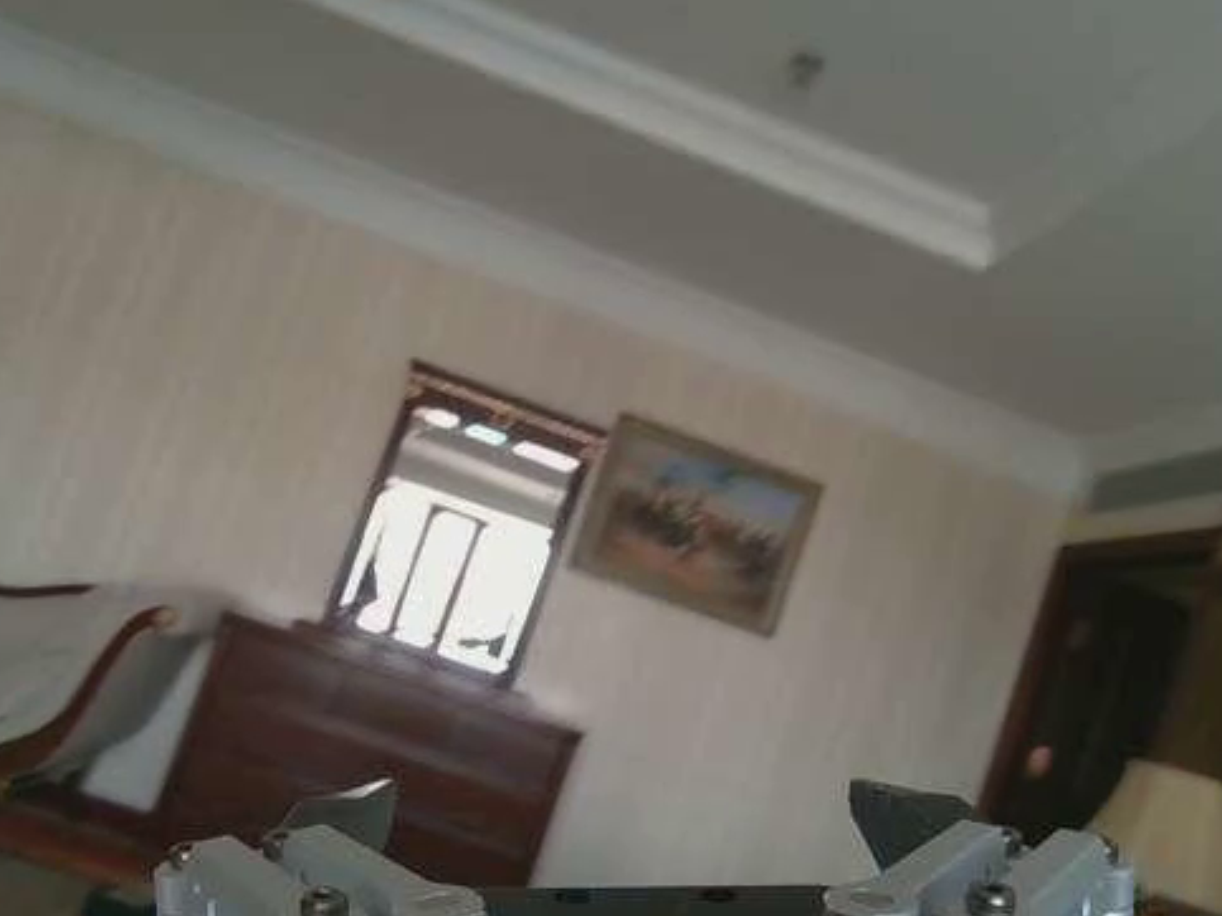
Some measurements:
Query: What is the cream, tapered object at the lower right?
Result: It is a lampshade.
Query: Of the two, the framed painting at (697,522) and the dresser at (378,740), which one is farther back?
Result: The framed painting.
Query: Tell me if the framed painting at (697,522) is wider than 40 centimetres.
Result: Yes.
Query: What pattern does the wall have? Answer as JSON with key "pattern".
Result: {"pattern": "faint streaks"}
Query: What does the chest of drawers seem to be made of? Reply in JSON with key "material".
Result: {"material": "wood"}
